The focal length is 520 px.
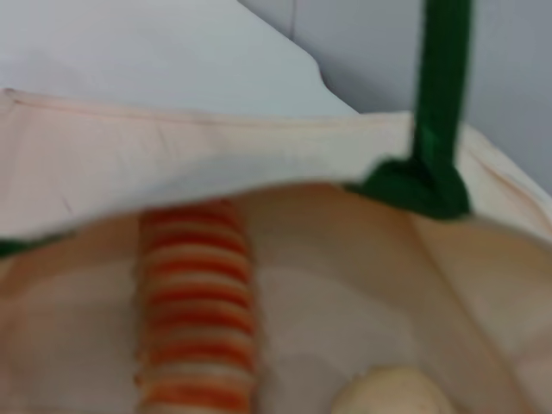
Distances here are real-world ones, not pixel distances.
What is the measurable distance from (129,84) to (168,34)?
0.09m

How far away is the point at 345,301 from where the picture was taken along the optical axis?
12.22 inches

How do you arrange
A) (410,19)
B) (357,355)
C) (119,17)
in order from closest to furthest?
(357,355) < (410,19) < (119,17)

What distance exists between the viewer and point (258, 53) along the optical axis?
50.6cm

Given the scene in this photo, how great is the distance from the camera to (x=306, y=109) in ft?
1.47

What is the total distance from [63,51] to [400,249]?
35.1cm

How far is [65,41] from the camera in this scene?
486 millimetres

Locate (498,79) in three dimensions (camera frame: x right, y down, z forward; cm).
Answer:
(15.0, -8.9, 36.5)

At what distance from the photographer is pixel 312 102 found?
459 mm

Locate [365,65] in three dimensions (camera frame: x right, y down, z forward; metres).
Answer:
(0.076, -0.130, 0.476)

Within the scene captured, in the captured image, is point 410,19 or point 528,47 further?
point 410,19

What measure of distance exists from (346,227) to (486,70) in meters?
0.15

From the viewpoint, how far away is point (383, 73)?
1.517 feet

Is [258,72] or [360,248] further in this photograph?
[258,72]

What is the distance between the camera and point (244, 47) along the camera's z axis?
509mm

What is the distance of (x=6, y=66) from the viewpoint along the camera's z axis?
45.2 cm

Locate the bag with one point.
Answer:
(362, 260)
